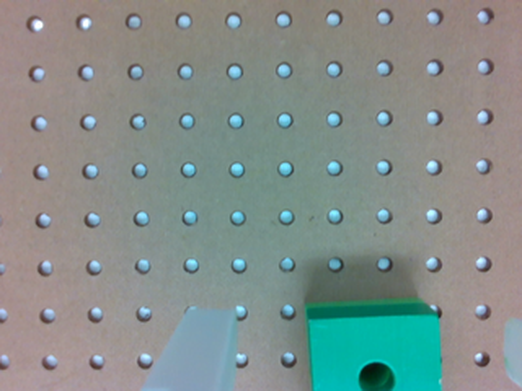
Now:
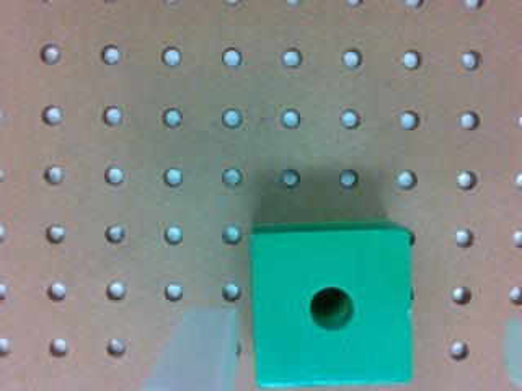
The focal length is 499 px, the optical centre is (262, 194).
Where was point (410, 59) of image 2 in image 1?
[432, 166]
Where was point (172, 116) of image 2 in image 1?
[237, 216]
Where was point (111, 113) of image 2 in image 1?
[188, 215]
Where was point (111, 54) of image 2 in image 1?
[188, 168]
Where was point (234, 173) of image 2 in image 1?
[288, 261]
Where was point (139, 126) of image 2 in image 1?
[211, 225]
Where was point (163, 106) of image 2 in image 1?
[230, 209]
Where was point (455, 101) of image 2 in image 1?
[471, 200]
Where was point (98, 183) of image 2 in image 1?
[179, 272]
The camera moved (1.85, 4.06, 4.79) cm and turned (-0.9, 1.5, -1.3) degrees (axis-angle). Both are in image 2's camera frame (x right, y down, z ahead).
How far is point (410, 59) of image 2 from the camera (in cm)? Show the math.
Match in image 1: (432, 166)
Lens distortion: small
Corrected for the turn = (432, 166) rotated by (0.9, -1.5, 1.3) degrees = (418, 162)
Shift in y = 162 − 59 = 103 px
Pixels from centre = 162 − 194 = -32 px
Depth = (focal length × move down − pixels from centre × move ahead) ÷ shift = (499 × 4.06 − (-32) × 4.79) ÷ 103 = (2025.94 − (-153.28)) ÷ 103 = 2179.22 ÷ 103 = 21.2 cm
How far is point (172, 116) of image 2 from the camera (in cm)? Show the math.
Match in image 1: (237, 216)
Lens distortion: small
Corrected for the turn = (237, 216) rotated by (0.9, -1.5, 1.3) degrees = (223, 207)
Shift in y = 207 − 116 = 91 px
Pixels from centre = 207 − 194 = 13 px
Depth = (focal length × move down − pixels from centre × move ahead) ÷ shift = (499 × 4.06 − 13 × 4.79) ÷ 91 = (2025.94 − 62.27) ÷ 91 = 1963.67 ÷ 91 = 21.6 cm
